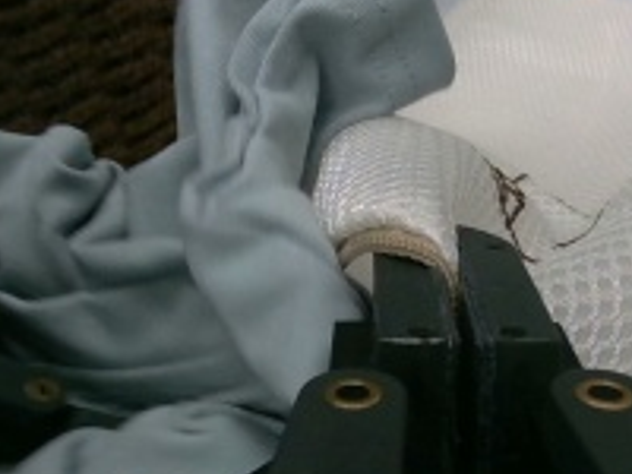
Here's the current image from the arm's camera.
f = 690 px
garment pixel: 235,225
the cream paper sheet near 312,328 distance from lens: no cream paper sheet in view
